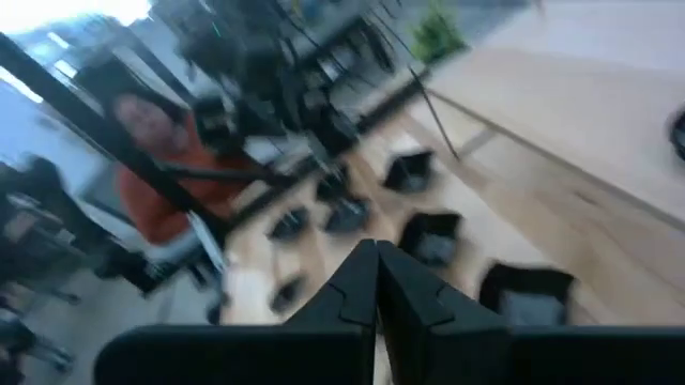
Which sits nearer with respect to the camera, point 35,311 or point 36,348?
point 36,348

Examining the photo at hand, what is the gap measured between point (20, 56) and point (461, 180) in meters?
0.747

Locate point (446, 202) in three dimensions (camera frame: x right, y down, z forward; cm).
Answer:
(15.5, 1.2, 52.2)

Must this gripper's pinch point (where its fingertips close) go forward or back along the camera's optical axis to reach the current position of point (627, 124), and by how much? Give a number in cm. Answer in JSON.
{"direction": "forward", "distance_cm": 14.7}

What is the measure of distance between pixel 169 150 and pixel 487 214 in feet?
3.654

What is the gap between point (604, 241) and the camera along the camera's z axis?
0.360 metres

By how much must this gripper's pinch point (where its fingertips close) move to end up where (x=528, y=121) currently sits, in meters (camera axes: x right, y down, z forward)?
(0.161, -0.086, 0.212)

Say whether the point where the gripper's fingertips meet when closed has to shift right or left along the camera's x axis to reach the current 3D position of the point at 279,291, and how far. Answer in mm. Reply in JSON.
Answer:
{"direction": "left", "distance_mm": 116}

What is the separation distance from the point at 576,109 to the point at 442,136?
347 millimetres

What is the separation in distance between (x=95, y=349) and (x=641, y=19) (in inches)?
130.23

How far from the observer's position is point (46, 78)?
0.598 meters

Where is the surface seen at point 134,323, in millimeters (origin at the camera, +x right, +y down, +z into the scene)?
(-1503, 930, 2494)

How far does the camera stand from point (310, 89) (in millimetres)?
485

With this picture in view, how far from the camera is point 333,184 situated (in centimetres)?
70.6

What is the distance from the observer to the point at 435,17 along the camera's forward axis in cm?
67.3

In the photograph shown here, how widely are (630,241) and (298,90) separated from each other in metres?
0.415

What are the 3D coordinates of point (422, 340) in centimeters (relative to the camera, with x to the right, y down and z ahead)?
(1.4, 2.6, 6.3)

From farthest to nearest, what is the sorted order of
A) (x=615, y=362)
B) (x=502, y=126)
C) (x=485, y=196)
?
(x=485, y=196) > (x=502, y=126) > (x=615, y=362)

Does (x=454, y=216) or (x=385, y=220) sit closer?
(x=454, y=216)

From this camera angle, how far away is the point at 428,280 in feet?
0.252

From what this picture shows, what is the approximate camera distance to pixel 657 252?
32.7 centimetres

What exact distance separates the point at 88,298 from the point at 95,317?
1.709 feet

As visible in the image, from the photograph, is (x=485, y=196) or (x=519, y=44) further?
(x=485, y=196)

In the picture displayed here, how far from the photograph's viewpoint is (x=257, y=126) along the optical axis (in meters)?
0.428

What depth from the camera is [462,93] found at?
42.4 cm

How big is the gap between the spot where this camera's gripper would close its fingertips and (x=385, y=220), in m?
0.463

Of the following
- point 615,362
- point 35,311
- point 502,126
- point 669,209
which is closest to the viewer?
point 615,362
